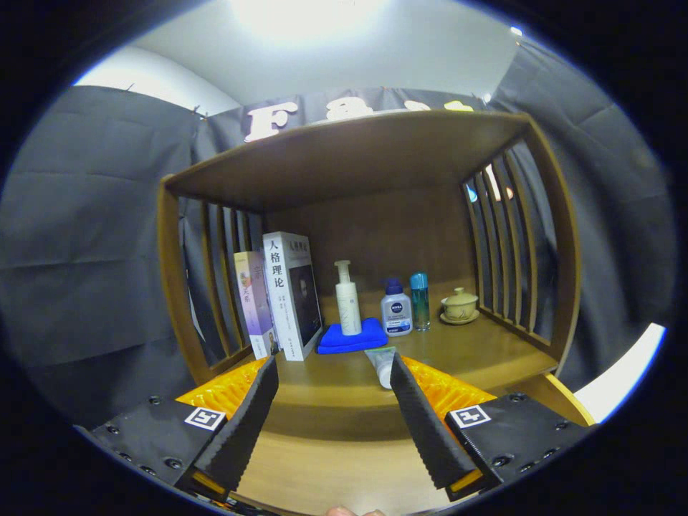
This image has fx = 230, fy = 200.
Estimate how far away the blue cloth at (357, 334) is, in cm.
45.6
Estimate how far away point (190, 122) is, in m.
0.90
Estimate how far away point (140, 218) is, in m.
0.67
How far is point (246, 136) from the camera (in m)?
0.96
